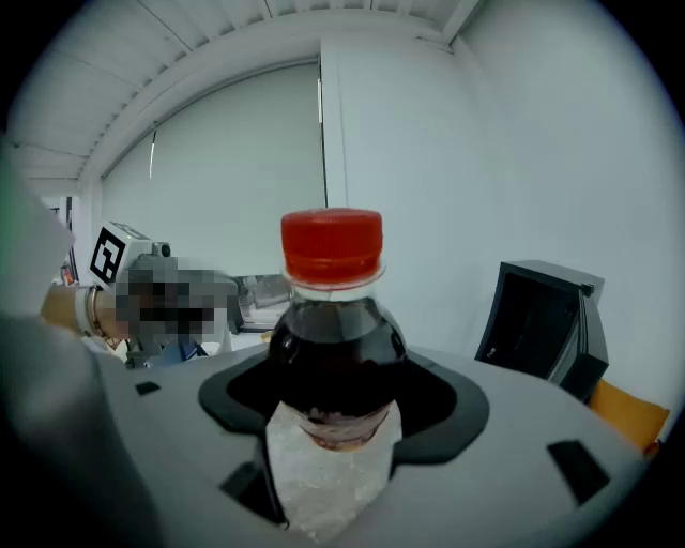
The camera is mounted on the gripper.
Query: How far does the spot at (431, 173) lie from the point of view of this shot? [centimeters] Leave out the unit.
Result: 74.3
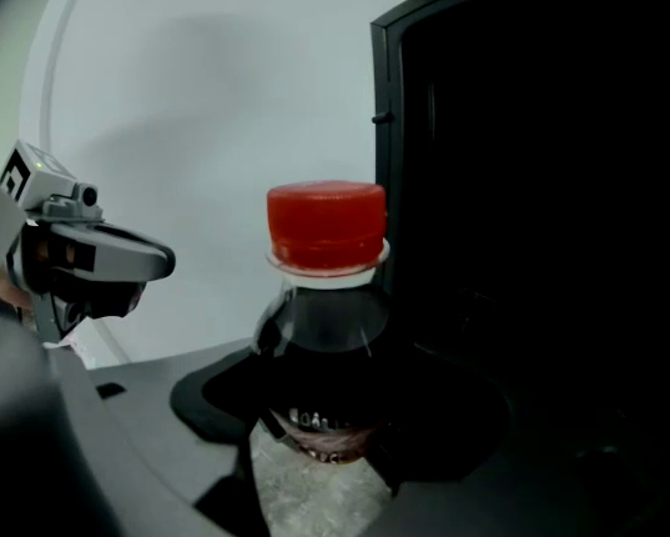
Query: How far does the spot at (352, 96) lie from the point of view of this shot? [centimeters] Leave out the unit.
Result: 41.0
